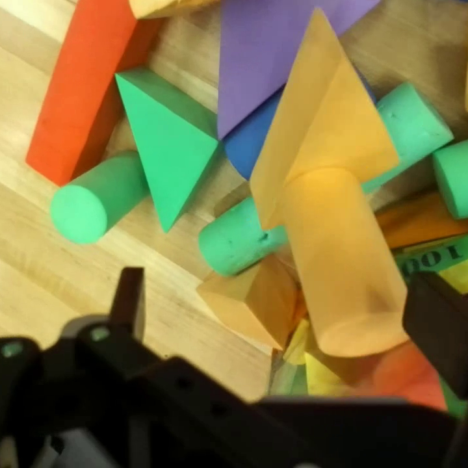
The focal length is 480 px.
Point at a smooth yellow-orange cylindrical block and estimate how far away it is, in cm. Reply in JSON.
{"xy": [349, 275], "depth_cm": 18.4}
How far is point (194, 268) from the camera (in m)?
0.366
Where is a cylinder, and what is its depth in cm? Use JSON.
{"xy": [101, 195], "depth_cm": 27.7}
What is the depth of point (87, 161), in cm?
32.6
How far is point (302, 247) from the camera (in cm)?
20.5
